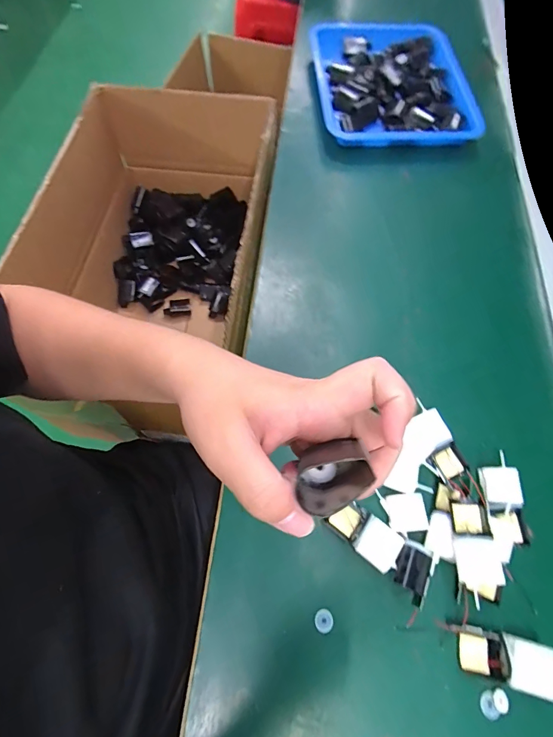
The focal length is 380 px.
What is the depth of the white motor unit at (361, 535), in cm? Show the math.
Edges: (330, 516), (395, 569)
Physical size ≈ 8.5 cm
Size in pixels = √((395 − 330)² + (569 − 516)²) = 84 px
Depth = focal length × physical size ÷ size in pixels = 380 × 8.5 ÷ 84 = 38.5 cm
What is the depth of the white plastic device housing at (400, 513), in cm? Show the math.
Edges: (380, 504), (424, 504)
Physical size ≈ 4.5 cm
Size in pixels = 424 − 380 = 44 px
Depth = focal length × physical size ÷ size in pixels = 380 × 4.5 ÷ 44 = 38.9 cm
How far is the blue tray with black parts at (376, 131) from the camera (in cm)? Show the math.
Edges: (316, 84), (469, 85)
Physical size ≈ 28.0 cm
Size in pixels = √((469 − 316)² + (85 − 84)²) = 153 px
Depth = focal length × physical size ÷ size in pixels = 380 × 28.0 ÷ 153 = 69.5 cm
